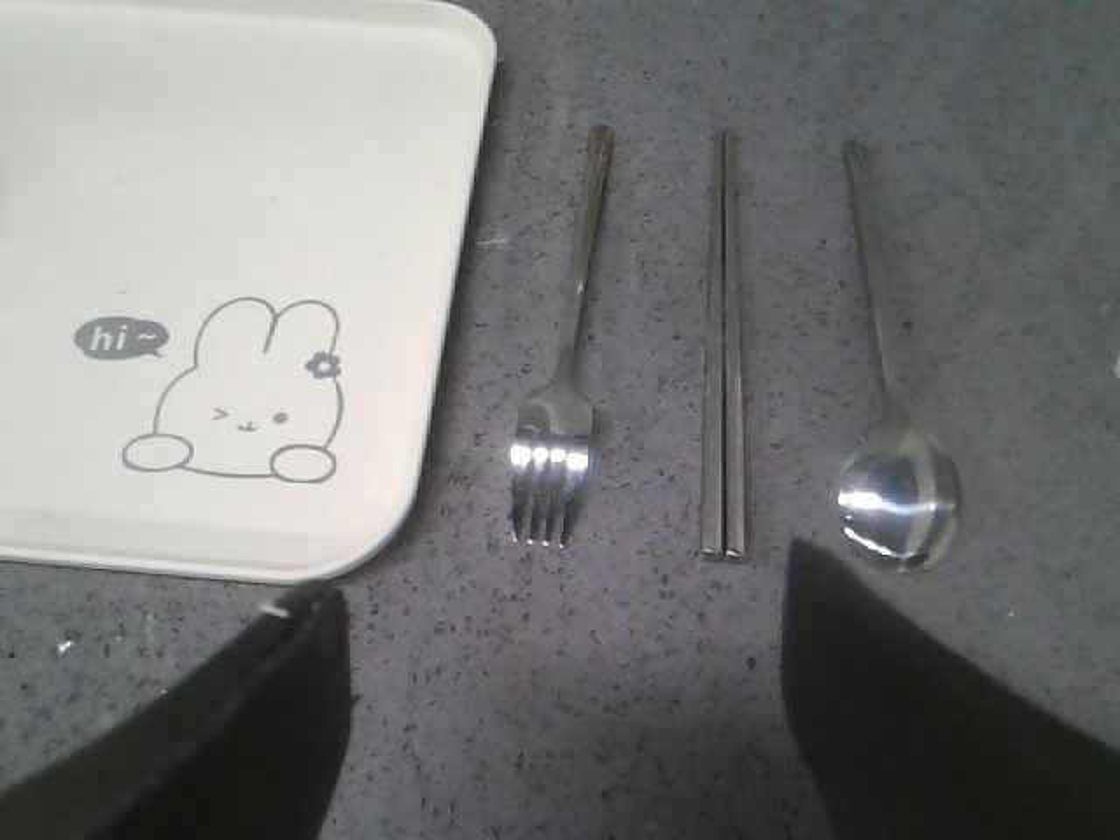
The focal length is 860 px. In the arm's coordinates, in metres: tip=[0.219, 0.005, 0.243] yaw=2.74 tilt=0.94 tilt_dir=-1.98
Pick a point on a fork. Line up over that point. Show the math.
Fork: at (550, 454)
Going straight down, the gripper lands at: (571, 802)
Error right in the image ~ -0.005 m
Error up in the image ~ 0.101 m
Image right, in the arm's axes = (cos(yaw), sin(yaw)) = (cos(2.74), sin(2.74)) = (-0.920, 0.391)
Image up, in the arm's axes = (-sin(yaw), cos(yaw)) = (-0.391, -0.920)
Move = error right * image right + error up * image up = -0.005 * (-0.920, 0.391) + 0.101 * (-0.391, -0.920) = (-0.035, -0.095) m
Target = tip + move = (0.219, 0.005) + (-0.035, -0.095) = (0.184, -0.090) m
Distance to move = sqrt((-0.035)**2 + (-0.095)**2) = 0.101 m
Already lined up (within 0.02 m)? 0.101 >= 0.02, so no
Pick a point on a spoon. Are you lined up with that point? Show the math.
Spoon: at (900, 489)
Going straight down, the gripper lands at: (571, 802)
Error right in the image ~ 0.106 m
Error up in the image ~ 0.088 m
Image right, in the arm's axes = (cos(yaw), sin(yaw)) = (cos(2.74), sin(2.74)) = (-0.920, 0.391)
Image up, in the arm's axes = (-sin(yaw), cos(yaw)) = (-0.391, -0.920)
Move = error right * image right + error up * image up = 0.106 * (-0.920, 0.391) + 0.088 * (-0.391, -0.920) = (-0.132, -0.040) m
Target = tip + move = (0.219, 0.005) + (-0.132, -0.040) = (0.087, -0.035) m
Distance to move = sqrt((-0.132)**2 + (-0.040)**2) = 0.138 m
Lined up (within 0.02 m)? 0.138 >= 0.02, so no
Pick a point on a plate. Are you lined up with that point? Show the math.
Plate: at (235, 179)
Going straight down, the gripper lands at: (571, 802)
Error right in the image ~ -0.127 m
Error up in the image ~ 0.222 m
Image right, in the arm's axes = (cos(yaw), sin(yaw)) = (cos(2.74), sin(2.74)) = (-0.920, 0.391)
Image up, in the arm's axes = (-sin(yaw), cos(yaw)) = (-0.391, -0.920)
Move = error right * image right + error up * image up = -0.127 * (-0.920, 0.391) + 0.222 * (-0.391, -0.920) = (0.030, -0.254) m
Target = tip + move = (0.219, 0.005) + (0.030, -0.254) = (0.249, -0.249) m
Distance to move = sqrt(0.030**2 + (-0.254)**2) = 0.256 m
Lined up (within 0.02 m)? 0.256 >= 0.02, so no
